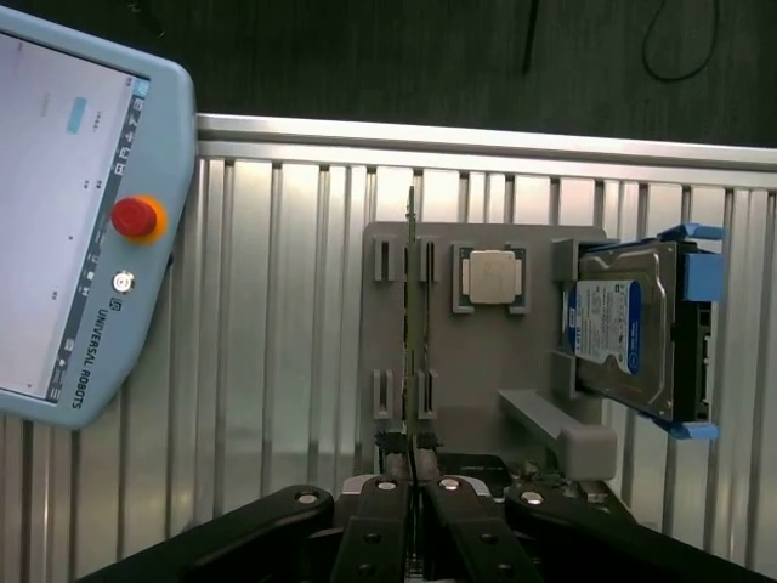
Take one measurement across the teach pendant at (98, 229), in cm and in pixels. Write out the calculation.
Physical span ≈ 29.0 cm
Opposite edges: (98, 38), (98, 414)
Span in the image = 414 - 38 = 376 px
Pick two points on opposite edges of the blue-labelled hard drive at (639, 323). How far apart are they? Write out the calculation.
Physical span ≈ 10.5 cm
Opposite edges: (631, 407), (648, 239)
Span in the image = √((648 - 631)² + (407 - 239)²) = 169 px
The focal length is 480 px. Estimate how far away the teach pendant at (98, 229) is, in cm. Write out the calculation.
Distance = focal length · physical span / span in the image = 480 · 29.0 / 376 = 37.0 cm
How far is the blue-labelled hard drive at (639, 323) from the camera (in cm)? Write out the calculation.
Distance = focal length · physical span / span in the image = 480 · 10.5 / 169 = 29.8 cm
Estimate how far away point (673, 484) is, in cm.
42.5
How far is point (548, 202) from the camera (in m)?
0.415
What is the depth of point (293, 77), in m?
1.240
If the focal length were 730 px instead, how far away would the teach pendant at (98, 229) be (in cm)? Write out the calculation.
Distance = focal length · physical span / span in the image = 730 · 29.0 / 376 = 56.3 cm
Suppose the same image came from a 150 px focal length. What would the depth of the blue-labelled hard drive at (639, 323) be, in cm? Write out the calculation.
Distance = focal length · physical span / span in the image = 150 · 10.5 / 169 = 9.3 cm
